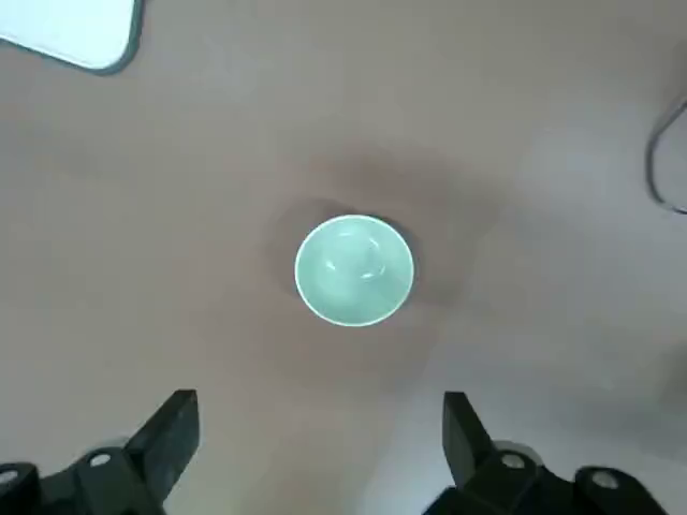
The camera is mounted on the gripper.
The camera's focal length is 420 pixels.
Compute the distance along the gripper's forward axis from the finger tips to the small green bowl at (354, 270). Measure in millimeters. 305 mm
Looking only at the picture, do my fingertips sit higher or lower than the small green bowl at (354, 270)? lower
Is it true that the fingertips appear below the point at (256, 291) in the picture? yes
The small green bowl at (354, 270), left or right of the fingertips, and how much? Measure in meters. 0.013 m right
